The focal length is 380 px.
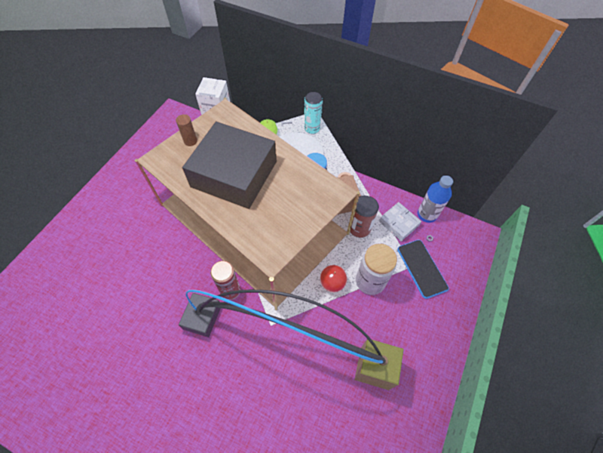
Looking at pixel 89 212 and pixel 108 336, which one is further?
pixel 89 212

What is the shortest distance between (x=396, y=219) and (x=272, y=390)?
553 millimetres

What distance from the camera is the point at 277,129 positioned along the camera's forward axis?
120.9 centimetres

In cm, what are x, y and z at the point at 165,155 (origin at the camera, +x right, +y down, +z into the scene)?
(-33.8, -17.7, 93.9)

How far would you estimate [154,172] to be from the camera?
912 millimetres

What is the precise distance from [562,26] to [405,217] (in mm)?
1343

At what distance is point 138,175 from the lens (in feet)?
3.81

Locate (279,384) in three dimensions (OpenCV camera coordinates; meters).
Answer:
(-0.051, 0.365, 0.874)

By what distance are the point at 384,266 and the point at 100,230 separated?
786mm

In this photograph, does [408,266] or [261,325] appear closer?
[261,325]

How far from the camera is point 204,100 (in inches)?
41.66

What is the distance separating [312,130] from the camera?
1235 mm

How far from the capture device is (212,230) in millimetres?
1060

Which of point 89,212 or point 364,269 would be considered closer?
point 364,269

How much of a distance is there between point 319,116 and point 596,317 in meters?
1.76

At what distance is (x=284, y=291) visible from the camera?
0.97m

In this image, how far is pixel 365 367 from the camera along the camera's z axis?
2.621ft
